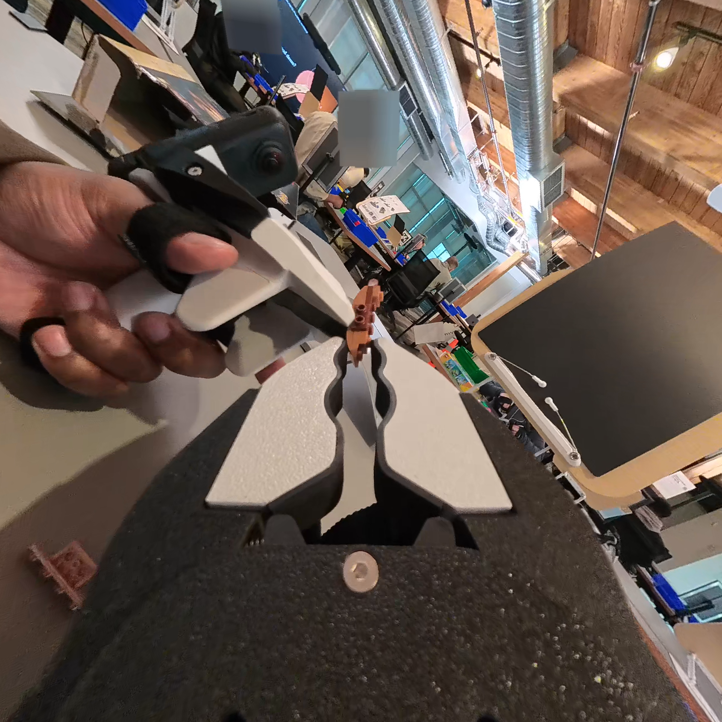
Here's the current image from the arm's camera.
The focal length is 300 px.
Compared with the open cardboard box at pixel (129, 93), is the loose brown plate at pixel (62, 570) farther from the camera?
no
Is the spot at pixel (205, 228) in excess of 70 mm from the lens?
yes
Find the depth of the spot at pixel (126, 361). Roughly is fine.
14 cm
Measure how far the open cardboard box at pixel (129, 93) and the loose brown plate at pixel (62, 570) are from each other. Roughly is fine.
61 cm
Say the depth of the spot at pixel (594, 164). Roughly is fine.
397 cm
